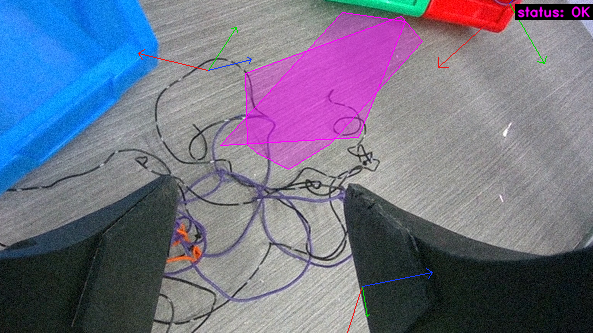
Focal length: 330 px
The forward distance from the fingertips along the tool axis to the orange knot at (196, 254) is 1.9 cm.
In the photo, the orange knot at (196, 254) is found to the left of the gripper.
